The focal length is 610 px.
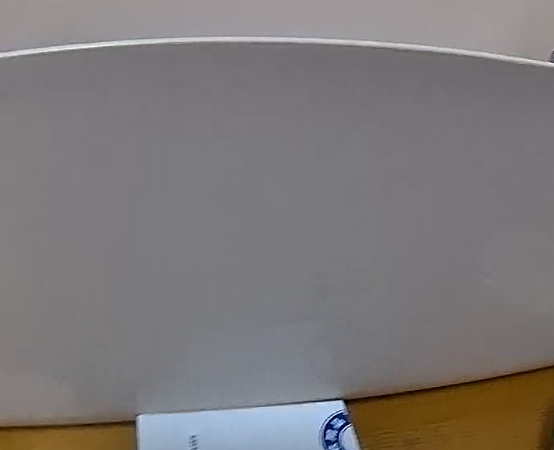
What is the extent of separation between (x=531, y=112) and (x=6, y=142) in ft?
0.33

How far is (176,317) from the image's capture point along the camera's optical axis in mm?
136

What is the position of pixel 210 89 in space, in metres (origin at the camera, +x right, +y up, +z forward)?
(-0.011, 0.023, 0.101)

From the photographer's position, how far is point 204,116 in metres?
0.10

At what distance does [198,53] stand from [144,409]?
0.336 feet

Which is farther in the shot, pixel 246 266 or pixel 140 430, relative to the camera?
pixel 140 430

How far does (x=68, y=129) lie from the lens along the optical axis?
100 millimetres

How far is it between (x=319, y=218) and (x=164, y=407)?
0.240 ft

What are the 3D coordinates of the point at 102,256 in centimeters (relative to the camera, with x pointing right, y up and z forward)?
(-3.6, -0.6, 12.0)

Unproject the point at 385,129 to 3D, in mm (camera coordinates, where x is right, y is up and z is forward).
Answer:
(21, 19, 113)

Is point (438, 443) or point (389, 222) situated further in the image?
point (438, 443)

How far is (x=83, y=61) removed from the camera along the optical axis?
9.3 cm

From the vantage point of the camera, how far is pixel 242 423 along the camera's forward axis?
159 millimetres

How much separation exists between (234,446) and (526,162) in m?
0.10

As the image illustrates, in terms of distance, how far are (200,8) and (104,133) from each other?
8.09 inches

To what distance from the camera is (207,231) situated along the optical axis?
122 mm

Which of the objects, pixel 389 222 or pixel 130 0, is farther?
pixel 130 0

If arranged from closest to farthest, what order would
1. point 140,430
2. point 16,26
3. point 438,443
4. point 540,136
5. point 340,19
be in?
point 540,136
point 140,430
point 438,443
point 16,26
point 340,19

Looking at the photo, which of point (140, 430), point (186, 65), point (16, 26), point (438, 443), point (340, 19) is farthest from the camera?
point (340, 19)

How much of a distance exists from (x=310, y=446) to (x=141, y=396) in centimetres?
4.8

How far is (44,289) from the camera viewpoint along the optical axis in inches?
4.87

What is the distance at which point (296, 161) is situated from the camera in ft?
0.37

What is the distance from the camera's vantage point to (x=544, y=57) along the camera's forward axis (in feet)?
0.92
